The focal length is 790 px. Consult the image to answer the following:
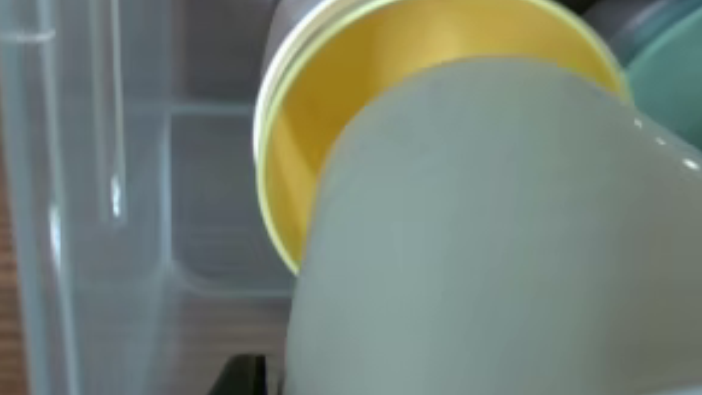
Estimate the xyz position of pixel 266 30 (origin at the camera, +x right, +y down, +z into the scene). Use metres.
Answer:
(-0.028, -0.055, 0.253)

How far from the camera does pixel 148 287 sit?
29.2cm

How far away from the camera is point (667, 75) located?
0.265 metres

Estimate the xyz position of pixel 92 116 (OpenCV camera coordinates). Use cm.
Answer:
(-8.8, -2.7, 25.9)

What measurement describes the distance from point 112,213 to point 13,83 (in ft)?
0.189

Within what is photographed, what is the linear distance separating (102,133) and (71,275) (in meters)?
0.059

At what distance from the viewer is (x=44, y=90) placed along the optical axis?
252 millimetres

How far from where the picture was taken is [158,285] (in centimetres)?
29.3

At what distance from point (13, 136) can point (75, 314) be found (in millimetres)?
75

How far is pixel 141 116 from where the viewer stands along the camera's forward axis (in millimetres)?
261

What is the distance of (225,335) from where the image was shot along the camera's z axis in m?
0.307

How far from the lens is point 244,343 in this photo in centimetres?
30.9

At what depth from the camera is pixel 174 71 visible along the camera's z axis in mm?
256

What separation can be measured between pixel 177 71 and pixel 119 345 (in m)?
0.114

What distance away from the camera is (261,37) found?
10.01 inches

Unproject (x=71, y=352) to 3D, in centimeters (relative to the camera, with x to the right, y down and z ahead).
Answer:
(-10.8, 6.0, 30.1)

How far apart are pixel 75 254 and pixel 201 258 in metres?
0.046
